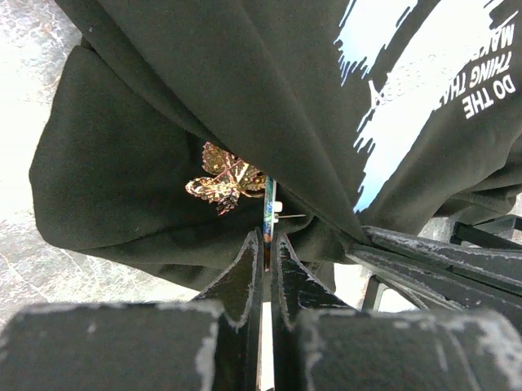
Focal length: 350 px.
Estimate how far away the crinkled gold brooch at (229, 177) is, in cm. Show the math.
True span ~ 2.2 cm
Edge pixels: (215, 202), (240, 159)
Span in pixels = sqrt((240 - 215)**2 + (202 - 159)**2) = 50 px
Depth = focal length * true span / span in pixels = 350 * 2.2 / 50 = 15.4 cm
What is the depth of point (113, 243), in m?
0.139
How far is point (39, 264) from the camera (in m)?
0.148
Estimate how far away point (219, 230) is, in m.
0.161
